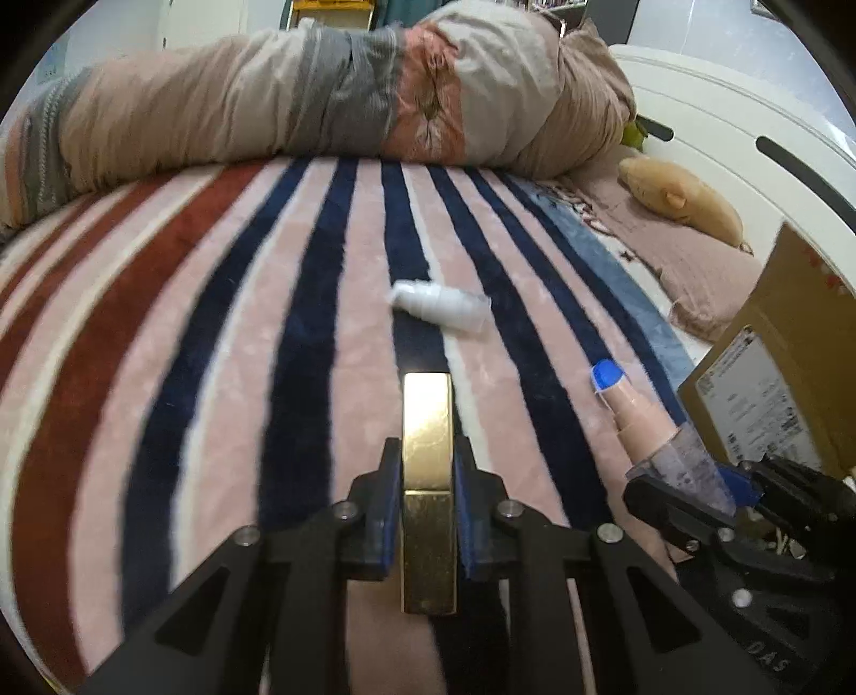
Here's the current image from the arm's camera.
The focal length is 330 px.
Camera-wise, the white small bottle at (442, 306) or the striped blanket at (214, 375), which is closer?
The striped blanket
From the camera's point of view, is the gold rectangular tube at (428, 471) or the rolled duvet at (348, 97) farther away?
The rolled duvet
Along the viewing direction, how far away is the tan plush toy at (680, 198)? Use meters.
Approx. 0.333 m
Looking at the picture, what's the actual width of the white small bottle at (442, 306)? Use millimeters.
Approx. 23 mm
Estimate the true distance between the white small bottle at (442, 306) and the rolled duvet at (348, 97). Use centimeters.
Approx. 38.1 cm
